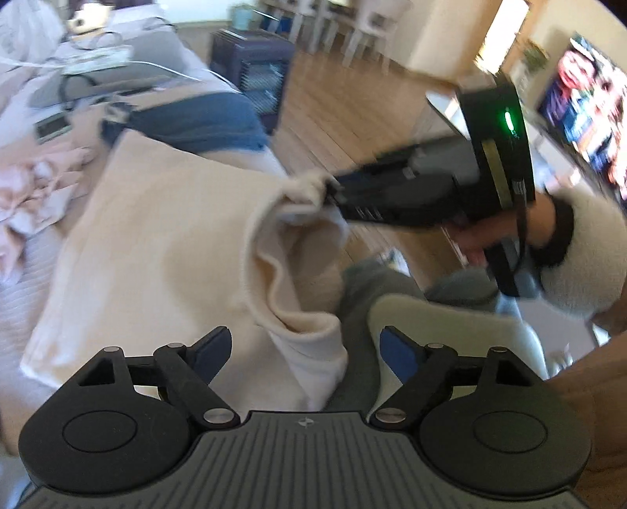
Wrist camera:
Operator: Tell me how far into the scene the sweater near (156,235) sits, measured from the camera. Roughly is fine.
Robot: 29 cm.
Operator: Tell me how far into the scene the surface at (301,24) sits, measured from the camera. Roughly is fine.
Robot: 210 cm.
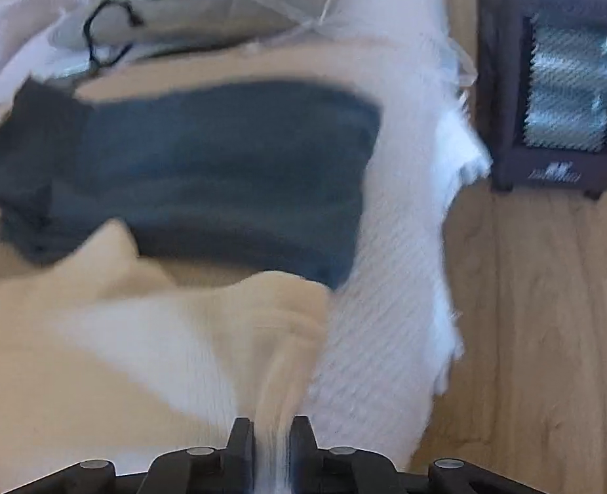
Operator: Tell me how far into the scene the wooden floor near (602,382) sits, measured from the camera. Roughly is fine.
Robot: 58 cm.
Operator: Tell me how far into the scene the dark heater near (564,82) sits, measured from the camera. Roughly is fine.
Robot: 69 cm.
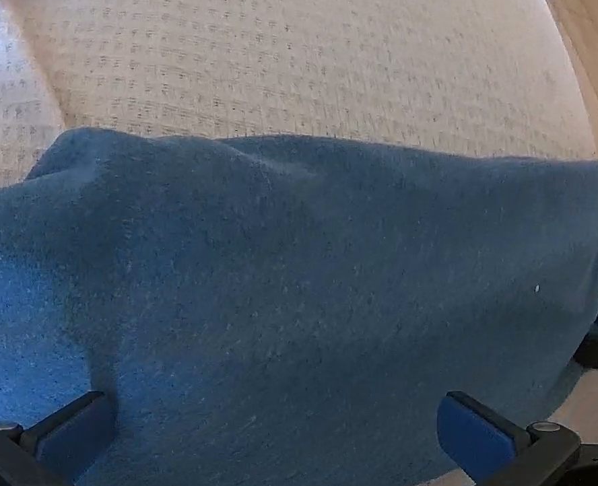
Operator: Tell me how far into the scene the blue fleece garment near (221,286) sits, measured from the camera. Roughly is fine.
Robot: 16 cm.
Operator: Tell me how far into the scene the surface at (300,103) sits, measured from the camera. Roughly is fine.
Robot: 21 cm.
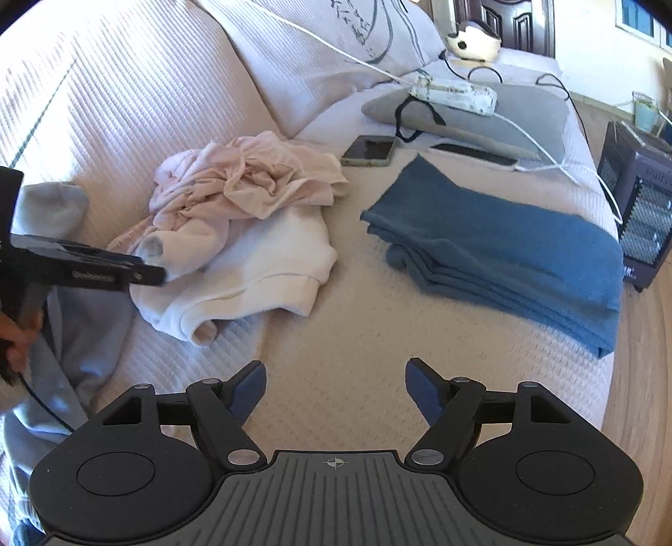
Operator: Tell me how far into the scene the sofa seat near (345,349) sits, measured from the camera. Roughly is fine.
Robot: 27 cm.
Operator: Tell me how far into the scene the white sweatshirt near (269,261) sits, measured from the camera. Roughly is fine.
Robot: 32 cm.
